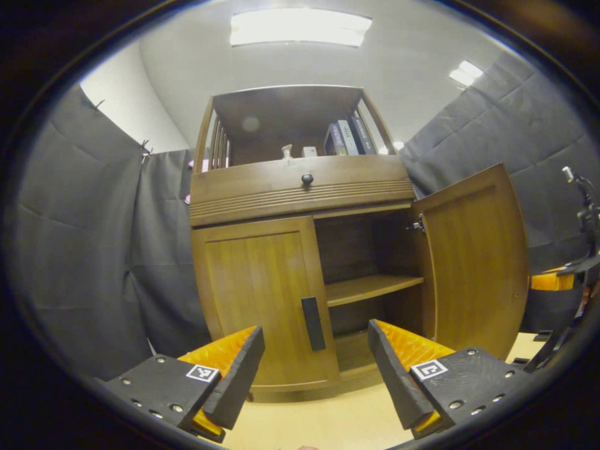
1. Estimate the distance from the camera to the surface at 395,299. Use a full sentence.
Measured from the camera, the surface at 395,299 is 25.4 inches away.
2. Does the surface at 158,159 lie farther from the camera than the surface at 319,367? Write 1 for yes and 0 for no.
1
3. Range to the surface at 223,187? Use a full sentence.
Measured from the camera, the surface at 223,187 is 17.7 inches away.
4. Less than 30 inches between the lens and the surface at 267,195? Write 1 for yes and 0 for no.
1
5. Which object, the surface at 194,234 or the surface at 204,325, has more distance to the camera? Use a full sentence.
Out of the surface at 194,234 and the surface at 204,325, the one further from the camera is the surface at 204,325.
